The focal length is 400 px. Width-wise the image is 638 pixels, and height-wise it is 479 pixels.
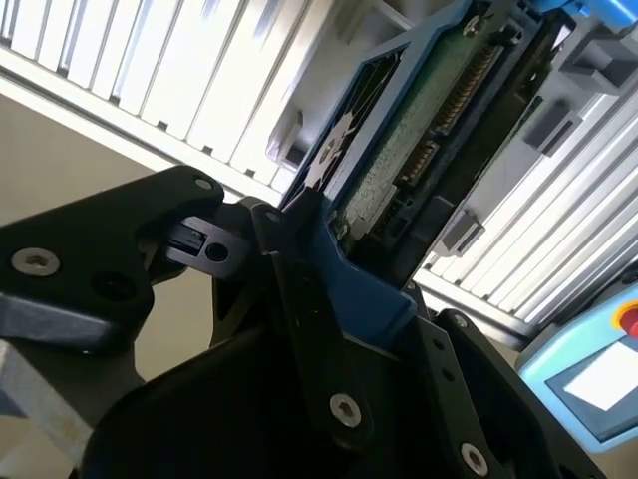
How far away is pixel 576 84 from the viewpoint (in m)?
0.292

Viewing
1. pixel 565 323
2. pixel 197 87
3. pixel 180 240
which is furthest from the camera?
pixel 565 323

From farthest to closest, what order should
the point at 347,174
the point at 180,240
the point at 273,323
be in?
the point at 347,174
the point at 180,240
the point at 273,323

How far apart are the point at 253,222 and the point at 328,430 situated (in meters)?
0.066

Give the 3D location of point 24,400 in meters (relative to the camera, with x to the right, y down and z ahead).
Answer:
(-0.046, 0.025, 0.061)

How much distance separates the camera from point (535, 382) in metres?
0.421

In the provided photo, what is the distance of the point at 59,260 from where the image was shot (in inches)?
2.70

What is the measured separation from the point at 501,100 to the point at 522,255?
0.329 m

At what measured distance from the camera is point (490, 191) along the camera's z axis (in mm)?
352

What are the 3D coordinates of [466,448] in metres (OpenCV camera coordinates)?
(0.027, 0.038, 0.071)

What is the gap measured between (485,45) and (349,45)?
0.667 ft

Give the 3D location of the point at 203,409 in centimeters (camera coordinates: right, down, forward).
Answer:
(-1.8, 2.8, 6.4)

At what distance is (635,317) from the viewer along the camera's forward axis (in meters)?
0.360

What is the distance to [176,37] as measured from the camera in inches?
11.88

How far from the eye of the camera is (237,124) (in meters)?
0.335

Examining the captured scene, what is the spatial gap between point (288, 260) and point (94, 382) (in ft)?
0.162

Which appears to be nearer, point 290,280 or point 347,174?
point 290,280

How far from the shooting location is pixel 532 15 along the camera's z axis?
0.344ft

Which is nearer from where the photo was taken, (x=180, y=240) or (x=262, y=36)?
(x=180, y=240)

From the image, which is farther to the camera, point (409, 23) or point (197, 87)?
point (197, 87)

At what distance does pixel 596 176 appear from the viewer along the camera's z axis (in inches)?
13.69

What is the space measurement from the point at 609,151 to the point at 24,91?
1.605ft

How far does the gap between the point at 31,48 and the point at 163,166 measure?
12.9 centimetres
